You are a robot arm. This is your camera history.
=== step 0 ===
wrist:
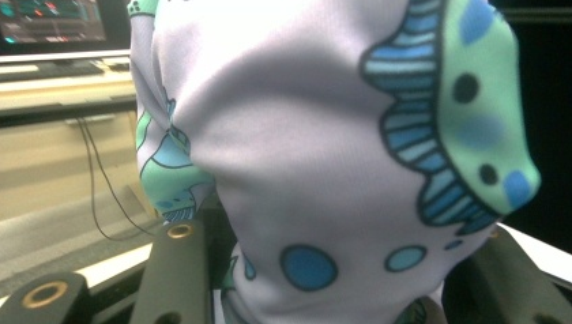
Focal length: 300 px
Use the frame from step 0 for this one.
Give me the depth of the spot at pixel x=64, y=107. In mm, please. 843
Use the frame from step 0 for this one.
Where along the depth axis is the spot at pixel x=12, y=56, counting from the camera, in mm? 1293
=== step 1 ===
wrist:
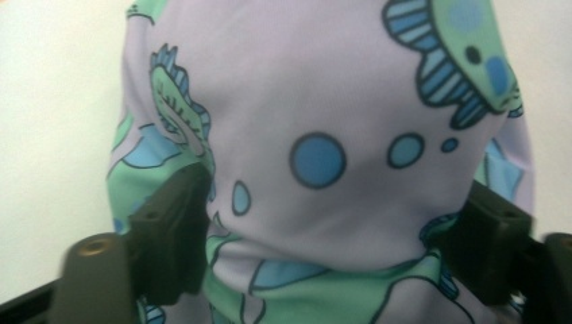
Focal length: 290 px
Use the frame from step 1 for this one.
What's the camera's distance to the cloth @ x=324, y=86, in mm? 50
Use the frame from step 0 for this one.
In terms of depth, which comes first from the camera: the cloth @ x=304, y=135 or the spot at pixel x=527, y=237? cloth @ x=304, y=135
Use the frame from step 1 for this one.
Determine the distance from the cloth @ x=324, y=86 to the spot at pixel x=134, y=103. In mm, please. 73
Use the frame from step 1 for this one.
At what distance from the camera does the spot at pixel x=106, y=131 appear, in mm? 145
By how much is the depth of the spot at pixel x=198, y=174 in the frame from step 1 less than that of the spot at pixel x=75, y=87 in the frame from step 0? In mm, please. 1007
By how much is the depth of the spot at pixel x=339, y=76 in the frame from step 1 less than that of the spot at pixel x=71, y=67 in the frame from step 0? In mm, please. 1249
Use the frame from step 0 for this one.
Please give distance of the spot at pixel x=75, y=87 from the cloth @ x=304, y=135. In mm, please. 1331
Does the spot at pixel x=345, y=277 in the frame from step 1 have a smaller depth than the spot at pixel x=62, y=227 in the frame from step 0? Yes
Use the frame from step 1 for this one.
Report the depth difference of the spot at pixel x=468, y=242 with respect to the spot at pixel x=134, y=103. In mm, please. -24
